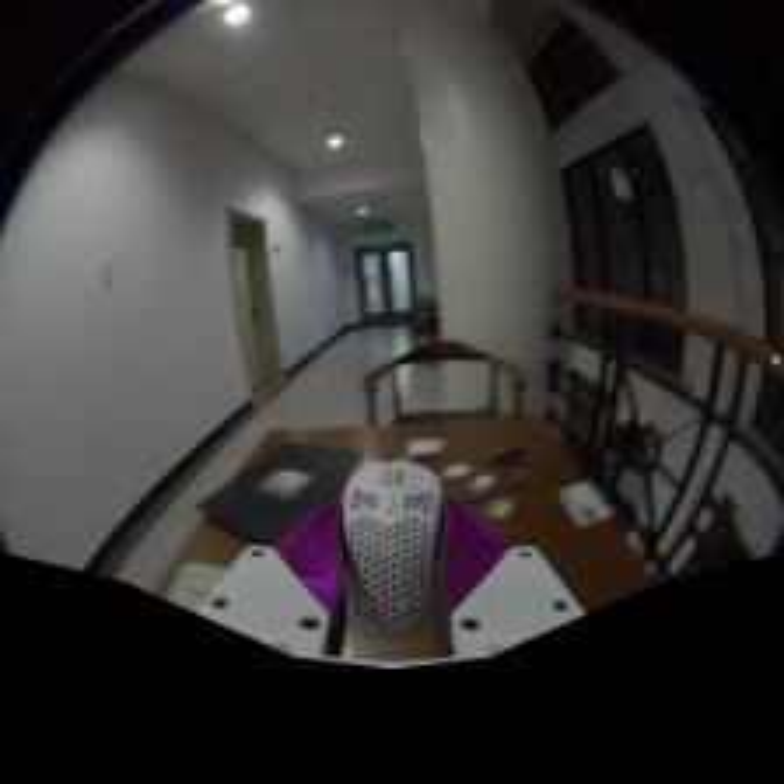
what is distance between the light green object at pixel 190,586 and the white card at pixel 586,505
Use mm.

Approximately 638mm

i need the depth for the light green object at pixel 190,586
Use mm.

Approximately 298mm

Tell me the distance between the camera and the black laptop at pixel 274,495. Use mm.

Approximately 512mm

